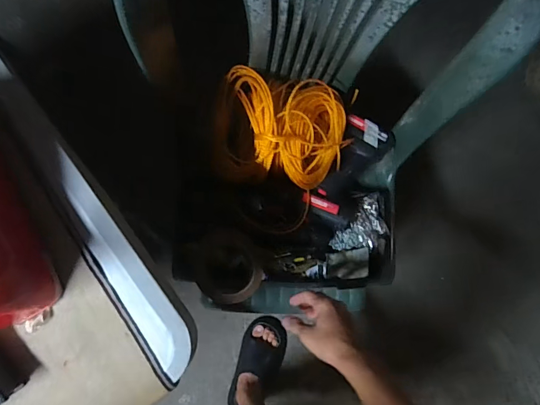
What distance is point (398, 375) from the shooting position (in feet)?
3.853

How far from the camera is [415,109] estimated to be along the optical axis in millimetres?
631

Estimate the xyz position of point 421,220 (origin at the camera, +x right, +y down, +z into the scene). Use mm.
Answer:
(465, 54, 1204)

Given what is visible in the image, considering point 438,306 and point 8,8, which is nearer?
point 8,8

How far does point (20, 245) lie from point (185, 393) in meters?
0.883

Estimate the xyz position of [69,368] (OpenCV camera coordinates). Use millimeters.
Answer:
(-180, 148, 351)

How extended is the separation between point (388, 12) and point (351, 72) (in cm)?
14.7

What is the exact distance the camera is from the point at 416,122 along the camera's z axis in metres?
0.635

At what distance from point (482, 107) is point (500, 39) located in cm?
70.5

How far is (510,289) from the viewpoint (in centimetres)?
121.6

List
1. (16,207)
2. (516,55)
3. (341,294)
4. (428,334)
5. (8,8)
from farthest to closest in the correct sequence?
(428,334) → (8,8) → (341,294) → (516,55) → (16,207)

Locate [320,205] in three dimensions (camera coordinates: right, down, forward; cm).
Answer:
(8.5, 0.5, 65.4)

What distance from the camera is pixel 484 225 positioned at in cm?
119.5

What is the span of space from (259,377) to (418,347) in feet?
1.656

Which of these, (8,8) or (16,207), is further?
(8,8)

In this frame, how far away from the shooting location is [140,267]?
0.367 metres

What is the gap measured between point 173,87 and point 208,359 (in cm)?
72.4

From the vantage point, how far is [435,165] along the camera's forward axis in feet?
3.827

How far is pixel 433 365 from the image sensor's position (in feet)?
3.901

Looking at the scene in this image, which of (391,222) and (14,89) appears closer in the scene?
(14,89)

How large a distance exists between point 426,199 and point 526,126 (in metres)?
0.345

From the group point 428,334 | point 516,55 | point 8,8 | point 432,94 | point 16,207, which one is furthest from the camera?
point 428,334

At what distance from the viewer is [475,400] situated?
3.905ft
